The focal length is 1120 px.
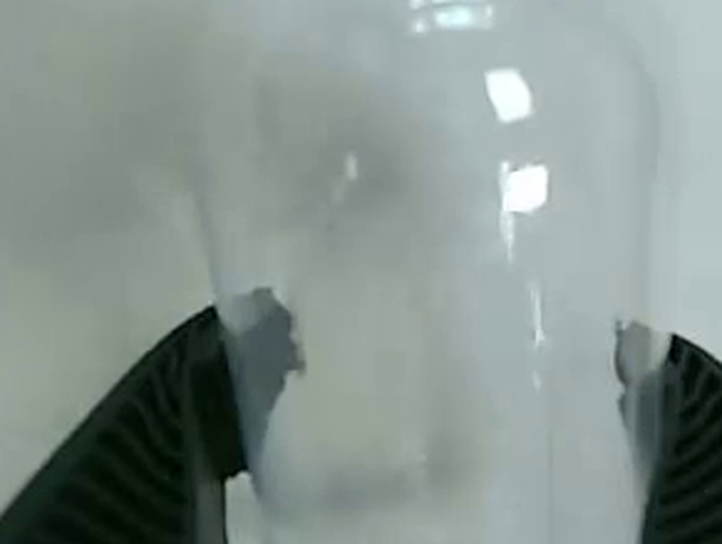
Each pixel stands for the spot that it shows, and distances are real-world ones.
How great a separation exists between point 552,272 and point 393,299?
2.1 centimetres

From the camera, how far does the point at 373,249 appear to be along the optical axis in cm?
14.5

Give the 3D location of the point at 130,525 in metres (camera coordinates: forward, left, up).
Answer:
(0.103, 0.020, -0.022)

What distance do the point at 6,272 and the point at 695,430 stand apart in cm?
8.8

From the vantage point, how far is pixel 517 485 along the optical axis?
0.510 feet

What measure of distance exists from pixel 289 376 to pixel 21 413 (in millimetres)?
36

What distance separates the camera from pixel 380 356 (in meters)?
0.149

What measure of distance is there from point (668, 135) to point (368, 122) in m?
0.044

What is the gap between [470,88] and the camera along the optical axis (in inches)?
5.48

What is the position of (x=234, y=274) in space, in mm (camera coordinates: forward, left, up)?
(148, 16, 0)

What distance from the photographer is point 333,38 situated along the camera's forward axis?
13.9 centimetres

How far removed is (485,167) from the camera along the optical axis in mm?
142

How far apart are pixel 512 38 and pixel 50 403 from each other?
0.254ft

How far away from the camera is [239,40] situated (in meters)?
0.141

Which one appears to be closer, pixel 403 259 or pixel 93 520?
pixel 93 520

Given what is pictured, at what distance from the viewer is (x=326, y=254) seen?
14.5cm

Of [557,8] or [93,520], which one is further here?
[557,8]

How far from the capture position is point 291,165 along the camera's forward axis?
0.143 m

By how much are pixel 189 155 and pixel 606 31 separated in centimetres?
5.7

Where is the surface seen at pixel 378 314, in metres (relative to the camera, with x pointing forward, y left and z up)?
(0.147, -0.002, -0.006)

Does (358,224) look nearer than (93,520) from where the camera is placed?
No
